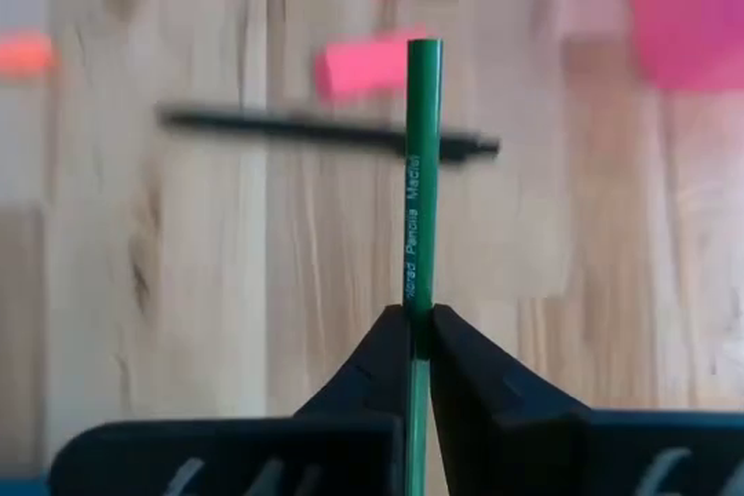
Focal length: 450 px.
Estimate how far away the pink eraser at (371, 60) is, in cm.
20.3
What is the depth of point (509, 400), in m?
0.06
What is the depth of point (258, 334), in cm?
18.4
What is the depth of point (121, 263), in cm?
18.4
